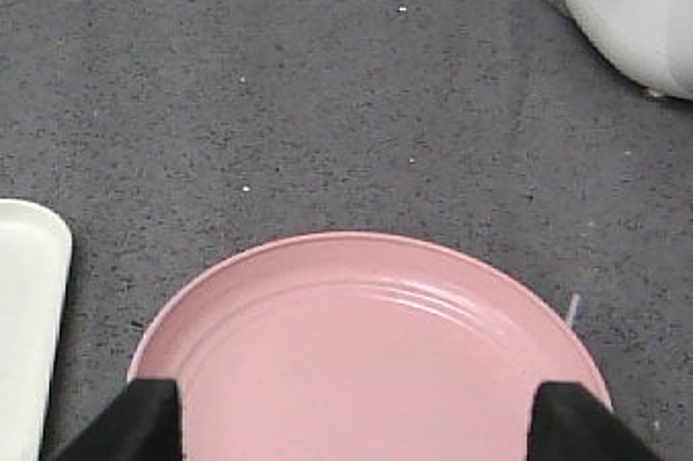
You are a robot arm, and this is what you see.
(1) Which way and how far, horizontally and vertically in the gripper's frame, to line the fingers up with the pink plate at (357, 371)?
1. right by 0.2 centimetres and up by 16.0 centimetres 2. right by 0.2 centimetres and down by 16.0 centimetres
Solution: 2.
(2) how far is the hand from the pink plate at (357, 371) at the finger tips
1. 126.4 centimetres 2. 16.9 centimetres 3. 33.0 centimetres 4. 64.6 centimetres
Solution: 3.
